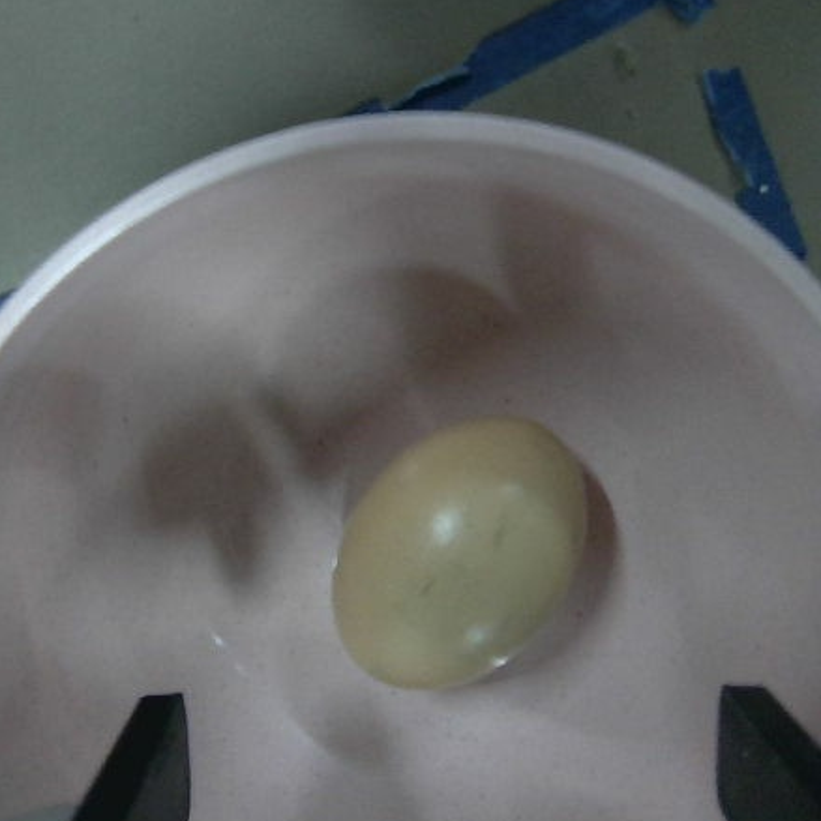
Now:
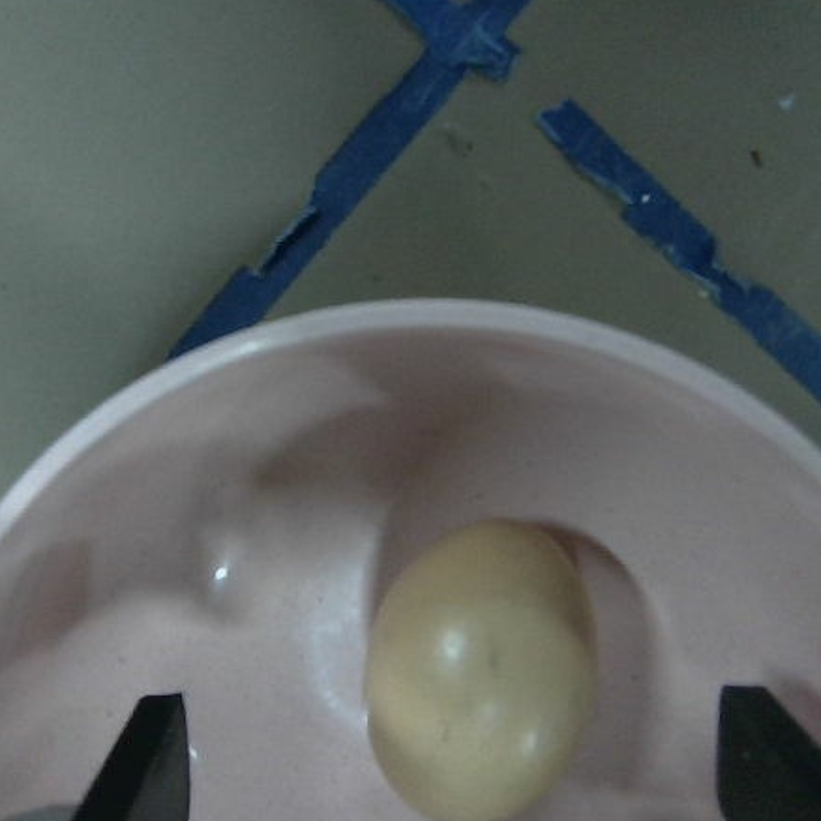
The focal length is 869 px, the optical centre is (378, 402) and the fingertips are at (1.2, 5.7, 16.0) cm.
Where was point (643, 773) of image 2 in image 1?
[554, 698]
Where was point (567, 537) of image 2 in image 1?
[578, 462]
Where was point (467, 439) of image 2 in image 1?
[521, 343]
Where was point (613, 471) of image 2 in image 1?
[651, 416]
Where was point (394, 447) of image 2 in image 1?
[450, 326]
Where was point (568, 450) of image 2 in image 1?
[614, 383]
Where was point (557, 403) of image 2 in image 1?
[623, 322]
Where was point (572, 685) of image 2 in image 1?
[550, 586]
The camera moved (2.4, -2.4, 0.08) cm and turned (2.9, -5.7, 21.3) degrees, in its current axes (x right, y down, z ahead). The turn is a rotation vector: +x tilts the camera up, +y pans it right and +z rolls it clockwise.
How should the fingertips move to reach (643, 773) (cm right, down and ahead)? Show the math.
In image 1: (554, 698)
Lens distortion: small
Corrected for the turn = (554, 698) rotated by (-2.9, 5.7, -21.3) degrees = (758, 652)
Shift in y = 652 − 773 = -121 px
Pixels from centre = 652 − 402 = 250 px
Depth = (focal length × move down − pixels from centre × move ahead) / shift = (869 × (-2.4) − 250 × 0.08) / (-121) = (-2085.6 − 20) / (-121) = -2105.6 / (-121) = 17.4 cm
Right of the camera = (x − centre x) × depth / focal length = (643 − 378) × 17.4 / 869 = 5.3 cm
Down from the camera = (y − centre y) × depth / focal length = (773 − 402) × 17.4 / 869 = 7.4 cm
Offset = (right, down, depth) − fingertips = (5.3, 7.4, 17.4) − (1.2, 5.7, 16.0) = (4.1, 1.7, 1.4) cm
Would closing now pinch that exact spot? no
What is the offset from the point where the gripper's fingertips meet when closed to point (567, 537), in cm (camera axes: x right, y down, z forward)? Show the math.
In image 1: (578, 462)
Lens distortion: small
Corrected for the turn = (578, 462) rotated by (-2.9, 5.7, -21.3) degrees = (687, 412)
Shift in y = 412 − 537 = -125 px
Pixels from centre = 412 − 402 = 10 px
Depth = (focal length × move down − pixels from centre × move ahead) / shift = (869 × (-2.4) − 10 × 0.08) / (-125) = (-2085.6 − 0.8) / (-125) = -2086.4 / (-125) = 16.7 cm
Right of the camera = (x − centre x) × depth / focal length = (567 − 378) × 16.7 / 869 = 3.6 cm
Down from the camera = (y − centre y) × depth / focal length = (537 − 402) × 16.7 / 869 = 2.6 cm
Offset = (right, down, depth) − fingertips = (3.6, 2.6, 16.7) − (1.2, 5.7, 16.0) = (2.4, -3.1, 0.7) cm
Would closing now pinch that exact spot? no
